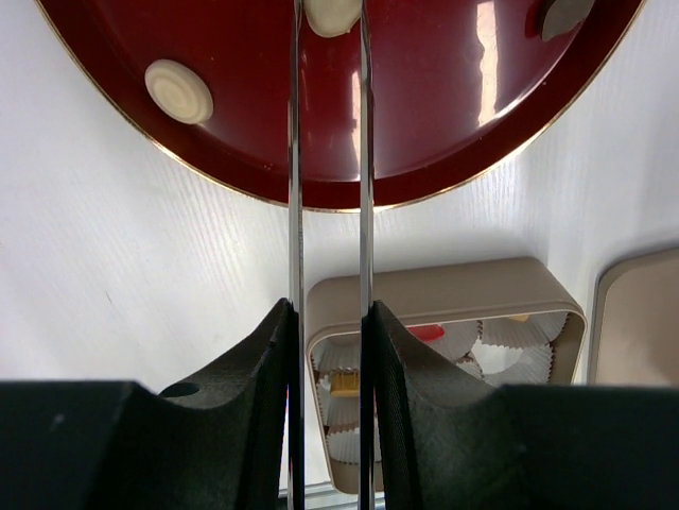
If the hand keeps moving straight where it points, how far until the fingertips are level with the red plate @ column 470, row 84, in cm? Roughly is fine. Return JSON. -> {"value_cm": 15}
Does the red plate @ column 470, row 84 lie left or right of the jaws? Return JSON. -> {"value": "right"}
